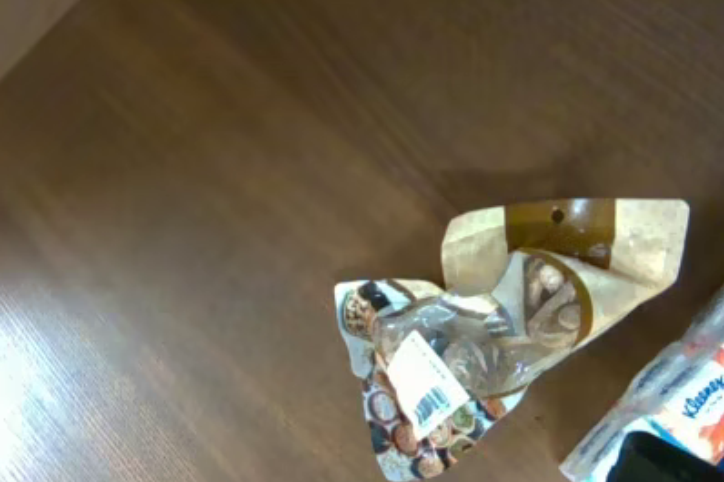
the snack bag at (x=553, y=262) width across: 4 inches.
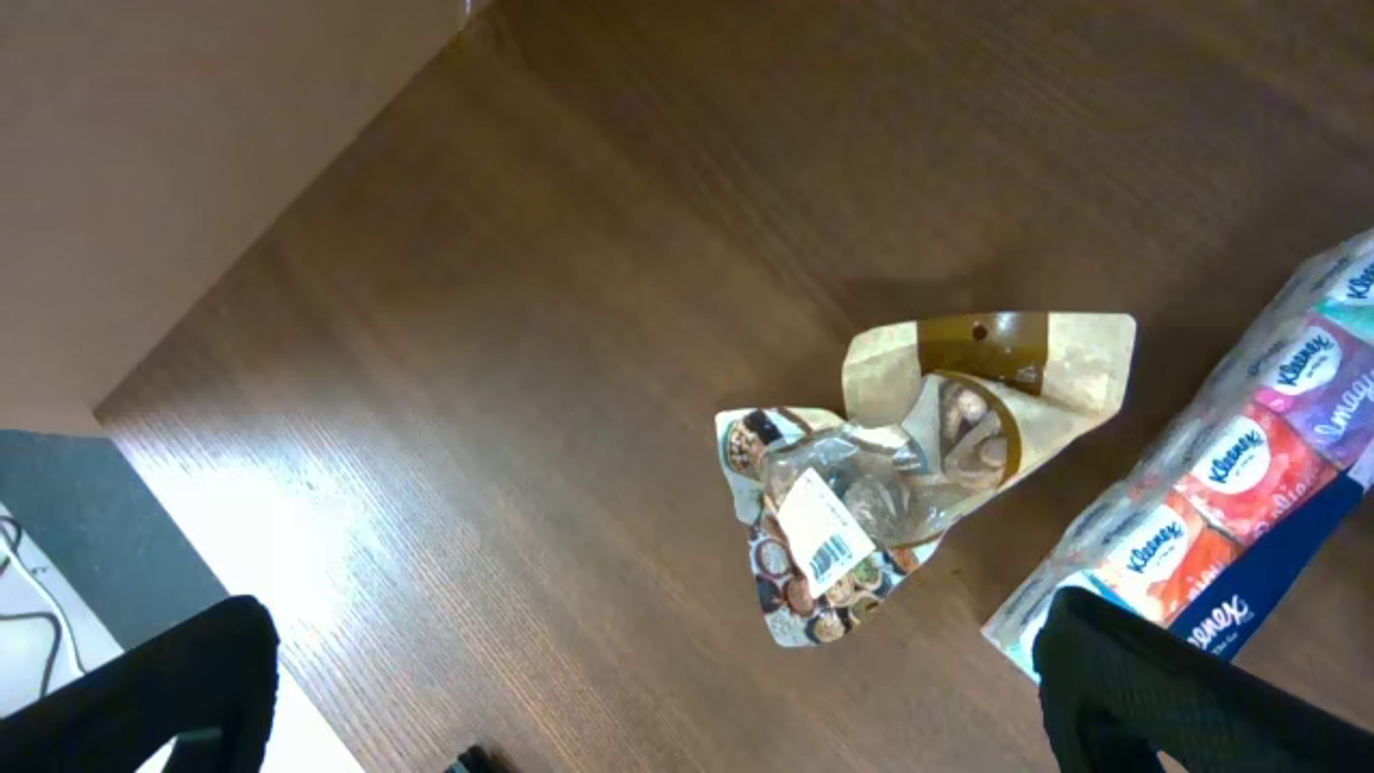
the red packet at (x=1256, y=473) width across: 2 inches.
